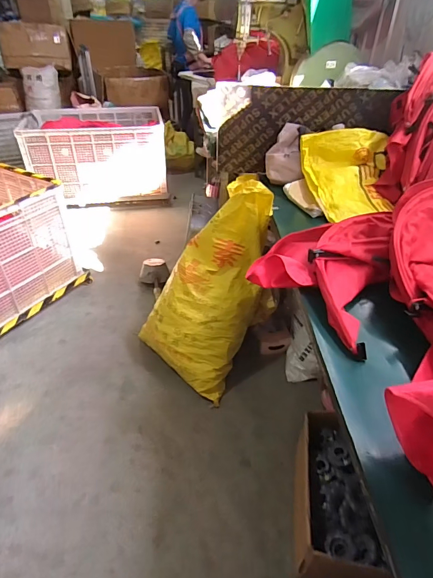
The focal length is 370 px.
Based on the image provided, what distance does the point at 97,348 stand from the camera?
1768mm

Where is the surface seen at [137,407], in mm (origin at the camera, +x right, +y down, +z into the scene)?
(-324, 486, 1498)

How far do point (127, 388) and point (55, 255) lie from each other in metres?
0.85

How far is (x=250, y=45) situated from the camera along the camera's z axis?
2254 mm

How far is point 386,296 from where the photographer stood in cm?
89.6

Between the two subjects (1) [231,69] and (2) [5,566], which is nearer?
(2) [5,566]

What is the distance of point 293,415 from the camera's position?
144.4 centimetres

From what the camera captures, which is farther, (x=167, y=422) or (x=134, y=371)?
(x=134, y=371)

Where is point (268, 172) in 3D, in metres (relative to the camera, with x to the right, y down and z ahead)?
(0.203, -0.452, 1.423)

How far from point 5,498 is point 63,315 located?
3.039 ft

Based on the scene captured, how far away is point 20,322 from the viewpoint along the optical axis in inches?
72.33

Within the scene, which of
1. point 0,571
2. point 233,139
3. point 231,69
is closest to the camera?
point 0,571

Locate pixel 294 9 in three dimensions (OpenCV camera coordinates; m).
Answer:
(0.450, -1.615, 2.110)

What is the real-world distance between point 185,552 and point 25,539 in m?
0.49

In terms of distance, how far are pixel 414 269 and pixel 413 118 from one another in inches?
25.42

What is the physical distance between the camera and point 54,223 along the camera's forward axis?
1.86m

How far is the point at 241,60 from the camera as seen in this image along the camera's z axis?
2.32 meters

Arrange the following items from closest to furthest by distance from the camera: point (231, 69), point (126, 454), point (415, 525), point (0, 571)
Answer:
point (415, 525) → point (0, 571) → point (126, 454) → point (231, 69)

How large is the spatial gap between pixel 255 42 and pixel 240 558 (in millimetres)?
2592

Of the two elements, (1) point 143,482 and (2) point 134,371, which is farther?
(2) point 134,371

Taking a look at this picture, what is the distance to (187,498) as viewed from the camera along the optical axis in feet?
3.99

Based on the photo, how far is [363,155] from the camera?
4.367 ft

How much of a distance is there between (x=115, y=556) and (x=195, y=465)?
0.35 meters
